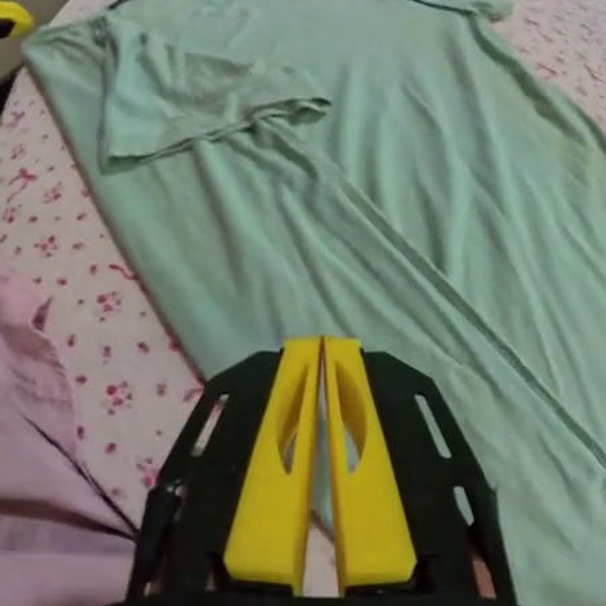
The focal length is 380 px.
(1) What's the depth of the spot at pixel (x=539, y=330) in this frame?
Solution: 8.5in
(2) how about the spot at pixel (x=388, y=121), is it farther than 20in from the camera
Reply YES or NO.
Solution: NO
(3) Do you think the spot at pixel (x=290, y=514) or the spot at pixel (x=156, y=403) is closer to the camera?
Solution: the spot at pixel (x=290, y=514)
